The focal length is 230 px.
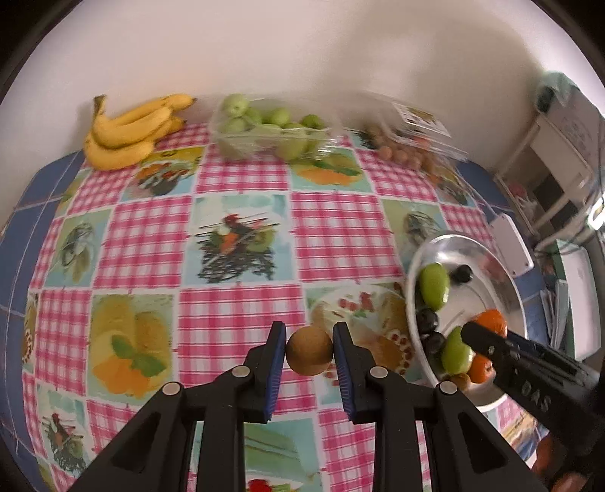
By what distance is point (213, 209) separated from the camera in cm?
25.3

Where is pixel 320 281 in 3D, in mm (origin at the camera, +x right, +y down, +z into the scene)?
(15, 16, 235)

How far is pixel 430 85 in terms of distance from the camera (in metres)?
0.314

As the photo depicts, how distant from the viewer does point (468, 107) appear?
0.343 metres

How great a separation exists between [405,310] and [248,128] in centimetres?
33.5

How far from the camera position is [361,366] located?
8.4 centimetres

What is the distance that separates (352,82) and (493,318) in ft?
1.439

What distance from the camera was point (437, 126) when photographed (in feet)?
1.028

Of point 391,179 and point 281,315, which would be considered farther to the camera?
point 391,179

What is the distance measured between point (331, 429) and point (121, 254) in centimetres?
28.8

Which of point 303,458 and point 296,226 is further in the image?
point 296,226

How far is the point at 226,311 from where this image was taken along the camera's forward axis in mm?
206

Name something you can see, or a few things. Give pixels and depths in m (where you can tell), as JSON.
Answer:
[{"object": "brown fruit", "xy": [309, 350], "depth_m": 0.109}, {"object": "wall", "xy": [303, 49]}]

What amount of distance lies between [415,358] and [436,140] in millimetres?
327

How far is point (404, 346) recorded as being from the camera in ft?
0.712

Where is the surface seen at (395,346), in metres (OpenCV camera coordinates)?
(0.091, 0.083, 0.216)

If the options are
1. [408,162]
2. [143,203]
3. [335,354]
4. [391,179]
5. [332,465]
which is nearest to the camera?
[335,354]

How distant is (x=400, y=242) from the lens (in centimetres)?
27.8
